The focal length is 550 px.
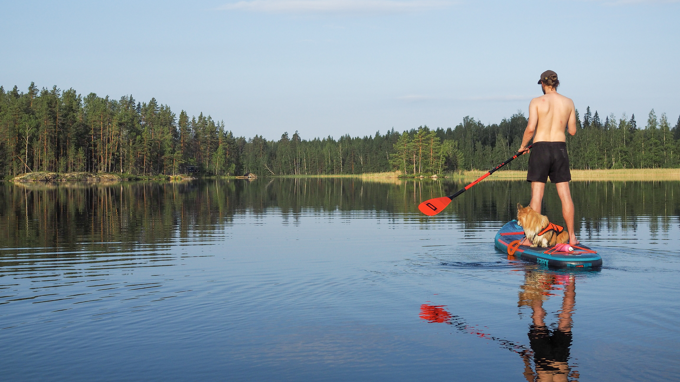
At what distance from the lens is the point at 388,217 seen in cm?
2038

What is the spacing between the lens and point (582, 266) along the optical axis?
8.80m

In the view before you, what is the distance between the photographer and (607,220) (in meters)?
17.8

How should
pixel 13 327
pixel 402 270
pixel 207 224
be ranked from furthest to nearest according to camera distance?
1. pixel 207 224
2. pixel 402 270
3. pixel 13 327

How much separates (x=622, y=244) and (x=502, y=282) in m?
5.73

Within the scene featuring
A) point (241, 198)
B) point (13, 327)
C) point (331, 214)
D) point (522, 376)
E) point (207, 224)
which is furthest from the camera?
point (241, 198)

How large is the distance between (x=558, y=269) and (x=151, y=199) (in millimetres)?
29608

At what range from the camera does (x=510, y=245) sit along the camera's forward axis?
1045 cm

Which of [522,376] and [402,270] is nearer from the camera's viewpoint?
[522,376]

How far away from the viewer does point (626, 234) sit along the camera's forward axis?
14172 millimetres

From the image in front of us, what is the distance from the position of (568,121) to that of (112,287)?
795 cm

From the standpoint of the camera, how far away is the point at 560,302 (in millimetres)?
6617

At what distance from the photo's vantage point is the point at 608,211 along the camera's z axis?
2123 cm

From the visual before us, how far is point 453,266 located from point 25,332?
6.30 meters

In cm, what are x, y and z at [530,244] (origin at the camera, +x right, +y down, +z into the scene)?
(348, 98, 1015)

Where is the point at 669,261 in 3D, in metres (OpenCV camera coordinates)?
(5.63, 1.21, 9.47)

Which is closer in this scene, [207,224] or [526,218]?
[526,218]

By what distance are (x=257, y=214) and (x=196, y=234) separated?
7275mm

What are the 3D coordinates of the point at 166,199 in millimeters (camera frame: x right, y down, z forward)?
(-10816, 517, 34656)

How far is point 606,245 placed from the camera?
12.2m

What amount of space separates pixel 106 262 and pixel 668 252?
10.6 meters

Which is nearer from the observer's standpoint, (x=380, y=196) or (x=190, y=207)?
(x=190, y=207)

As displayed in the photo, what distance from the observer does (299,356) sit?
4867 mm
